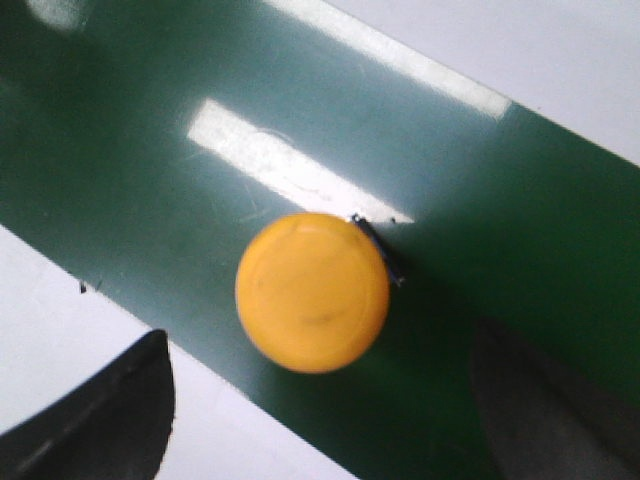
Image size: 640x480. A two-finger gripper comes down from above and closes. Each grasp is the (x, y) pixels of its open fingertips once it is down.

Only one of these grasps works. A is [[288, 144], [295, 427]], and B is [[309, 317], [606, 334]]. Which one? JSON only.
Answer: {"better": "A", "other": "finger_hits_object"}

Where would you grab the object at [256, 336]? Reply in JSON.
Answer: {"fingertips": [[278, 192], [372, 378]]}

